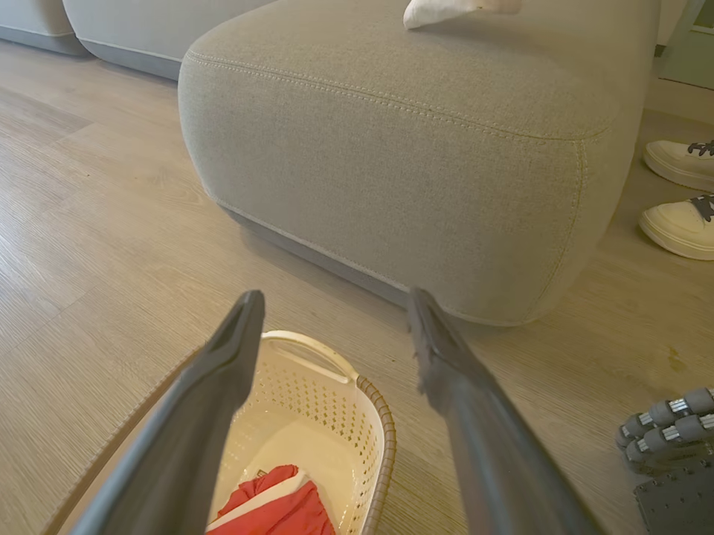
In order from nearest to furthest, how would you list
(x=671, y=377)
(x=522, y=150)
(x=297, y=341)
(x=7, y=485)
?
(x=522, y=150), (x=297, y=341), (x=7, y=485), (x=671, y=377)

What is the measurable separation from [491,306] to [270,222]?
1.077ft

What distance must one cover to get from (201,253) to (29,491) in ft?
1.333

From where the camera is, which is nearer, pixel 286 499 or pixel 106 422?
pixel 286 499

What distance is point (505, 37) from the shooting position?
370 mm

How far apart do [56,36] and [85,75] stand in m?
0.211

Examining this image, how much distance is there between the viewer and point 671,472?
345 millimetres

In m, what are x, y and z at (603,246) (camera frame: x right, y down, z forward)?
(0.470, -0.040, 0.703)

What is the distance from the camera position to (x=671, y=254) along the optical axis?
0.694 meters

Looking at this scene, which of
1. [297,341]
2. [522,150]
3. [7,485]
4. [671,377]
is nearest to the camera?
[522,150]

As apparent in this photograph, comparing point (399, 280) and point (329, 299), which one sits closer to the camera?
point (399, 280)

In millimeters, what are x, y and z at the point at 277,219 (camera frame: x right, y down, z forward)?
(-117, -70, 530)

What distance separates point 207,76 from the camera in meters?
0.443

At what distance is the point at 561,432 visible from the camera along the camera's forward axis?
0.470m

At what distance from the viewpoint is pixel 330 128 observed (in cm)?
38.3

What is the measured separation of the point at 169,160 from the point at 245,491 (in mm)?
785

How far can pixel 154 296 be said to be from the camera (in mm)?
605

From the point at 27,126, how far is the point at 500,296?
1.364 metres

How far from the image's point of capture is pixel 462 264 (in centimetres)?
39.0

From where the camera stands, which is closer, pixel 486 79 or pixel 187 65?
pixel 486 79

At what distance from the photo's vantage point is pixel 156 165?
864mm

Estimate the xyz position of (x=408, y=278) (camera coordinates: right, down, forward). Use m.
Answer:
(0.063, 0.013, 0.452)

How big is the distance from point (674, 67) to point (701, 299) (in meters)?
1.076
